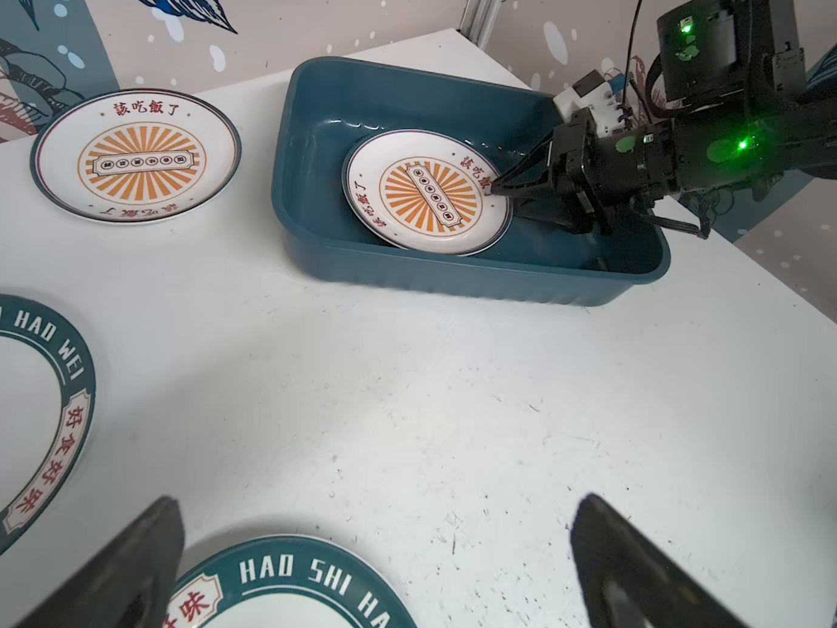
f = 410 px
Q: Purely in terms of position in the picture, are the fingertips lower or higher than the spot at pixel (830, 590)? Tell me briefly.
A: The fingertips are higher in the picture.
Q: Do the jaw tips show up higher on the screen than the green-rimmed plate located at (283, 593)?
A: Yes.
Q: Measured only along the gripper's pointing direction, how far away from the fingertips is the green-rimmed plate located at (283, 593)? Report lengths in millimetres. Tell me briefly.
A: 76mm from the fingertips.
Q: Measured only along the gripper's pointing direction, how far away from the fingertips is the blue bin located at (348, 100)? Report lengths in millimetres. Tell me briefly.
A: 435mm from the fingertips.
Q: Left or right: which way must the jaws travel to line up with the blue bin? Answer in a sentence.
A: That's left.
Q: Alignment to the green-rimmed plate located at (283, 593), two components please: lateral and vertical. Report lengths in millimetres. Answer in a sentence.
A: I'd say 52mm to the left and 172mm down.
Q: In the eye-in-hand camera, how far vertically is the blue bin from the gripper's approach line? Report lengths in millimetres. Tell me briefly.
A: Looks like 52mm up.
